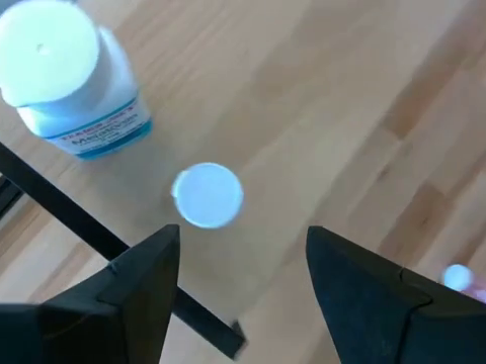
Is the white-capped bottle seen at (57, 57) within the 0.17 m mark from the gripper's fingertips when measured in a straight line?
Yep.
in the photo, does the white-capped bottle seen at (57, 57) have to go down or up to get to the pink bottle seen at (459, 279)?
down
To get the white-capped bottle seen at (57, 57) to the white cap seen at (208, 188), which way does it have to go in the frame: down or up?
down
Would moving the gripper left take it toward the white cap seen at (208, 188)?
Yep.
Is 0.067 m forward too far, in the sense that the gripper's fingertips would go past the white cap seen at (208, 188)?
Yep.
